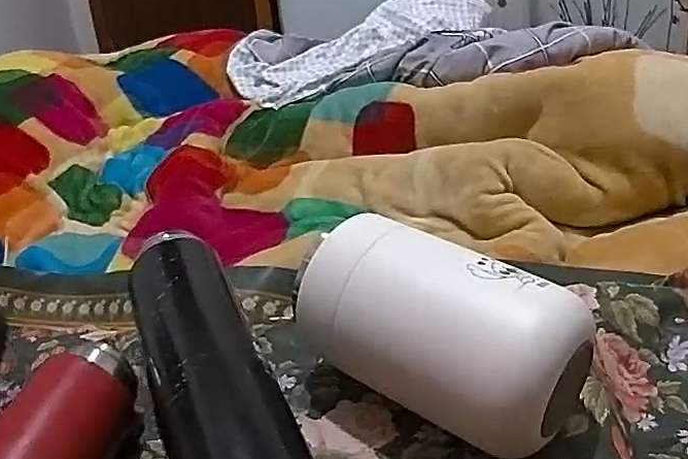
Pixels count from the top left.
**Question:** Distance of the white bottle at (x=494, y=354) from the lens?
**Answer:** About 0.255m.

